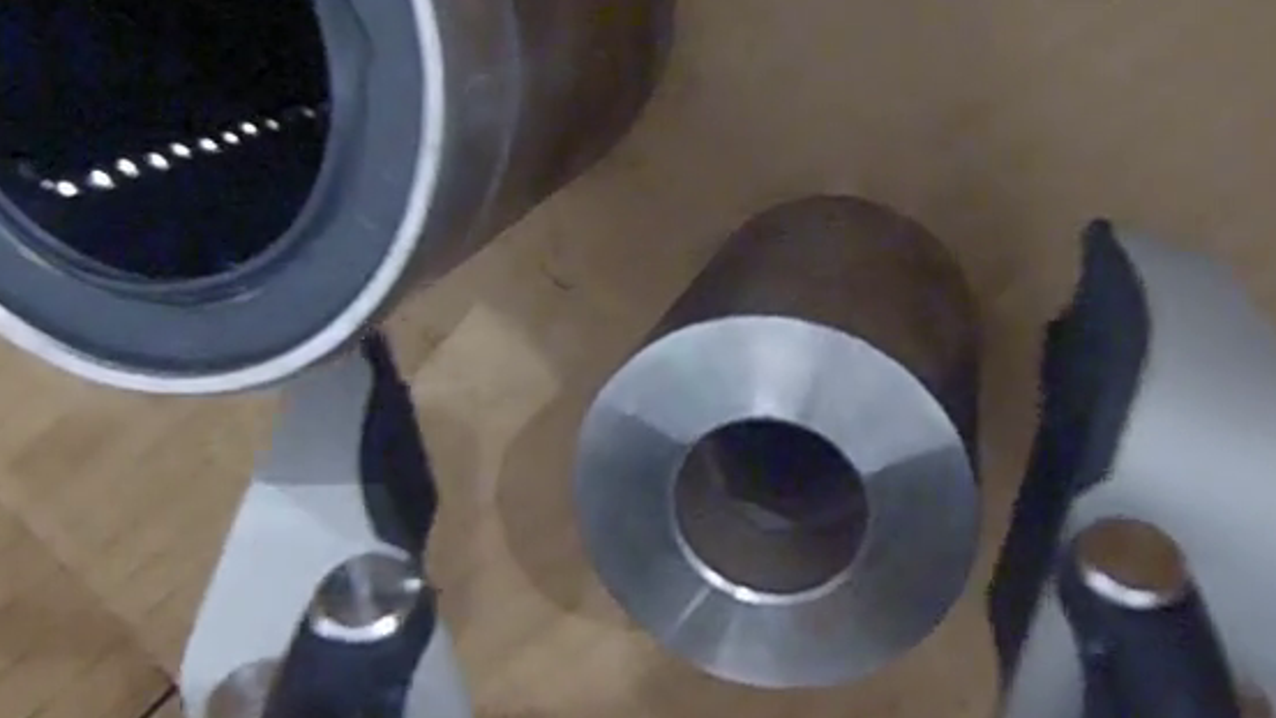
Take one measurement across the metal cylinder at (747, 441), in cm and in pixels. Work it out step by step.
True size: about 3.7 cm
Edge pixels: (580, 439), (977, 444)
Size in the image = sqrt((977 - 580)^2 + (444 - 439)^2) = 397 px
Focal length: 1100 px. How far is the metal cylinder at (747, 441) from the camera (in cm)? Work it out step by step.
Distance = focal length * true size / size in the image = 1100 * 3.7 / 397 = 10.3 cm
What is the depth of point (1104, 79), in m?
0.13
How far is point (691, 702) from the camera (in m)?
0.17
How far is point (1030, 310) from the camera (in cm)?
14.0
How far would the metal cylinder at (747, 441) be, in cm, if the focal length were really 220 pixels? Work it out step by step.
Distance = focal length * true size / size in the image = 220 * 3.7 / 397 = 2.1 cm
